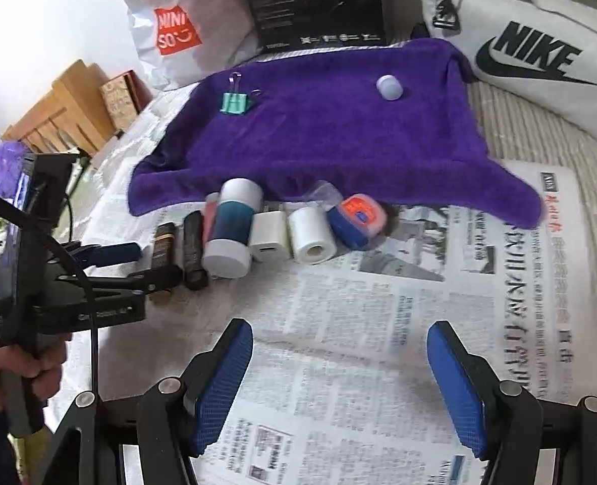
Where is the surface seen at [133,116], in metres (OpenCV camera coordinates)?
(-0.500, -0.368, 0.779)

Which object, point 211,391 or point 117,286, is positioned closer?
point 211,391

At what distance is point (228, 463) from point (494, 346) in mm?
187

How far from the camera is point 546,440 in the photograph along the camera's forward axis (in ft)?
0.17

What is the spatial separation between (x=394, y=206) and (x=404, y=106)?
0.425ft

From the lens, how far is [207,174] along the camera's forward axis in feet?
0.88

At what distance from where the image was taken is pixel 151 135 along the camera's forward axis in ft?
1.42

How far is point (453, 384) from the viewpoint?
0.264ft

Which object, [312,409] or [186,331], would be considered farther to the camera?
[186,331]

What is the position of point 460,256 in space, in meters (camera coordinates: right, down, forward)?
(0.112, 0.010, 0.195)

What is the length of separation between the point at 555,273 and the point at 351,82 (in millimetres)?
301

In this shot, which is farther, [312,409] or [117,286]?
[117,286]

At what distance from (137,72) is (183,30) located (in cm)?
47.8

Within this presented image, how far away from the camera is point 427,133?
259 mm

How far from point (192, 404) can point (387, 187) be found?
0.20m

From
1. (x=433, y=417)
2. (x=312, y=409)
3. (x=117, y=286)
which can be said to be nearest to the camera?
(x=433, y=417)

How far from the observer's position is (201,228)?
10.74 inches

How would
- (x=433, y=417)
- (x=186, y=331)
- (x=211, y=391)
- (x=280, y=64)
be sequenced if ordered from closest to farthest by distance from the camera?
(x=211, y=391) < (x=433, y=417) < (x=186, y=331) < (x=280, y=64)

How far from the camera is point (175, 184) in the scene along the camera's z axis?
0.951ft

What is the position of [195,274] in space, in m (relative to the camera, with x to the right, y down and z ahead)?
(-0.084, 0.025, 0.242)

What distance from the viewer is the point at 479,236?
19.7 centimetres

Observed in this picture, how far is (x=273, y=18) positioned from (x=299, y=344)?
1.548 ft

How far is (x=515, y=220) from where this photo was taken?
186 mm
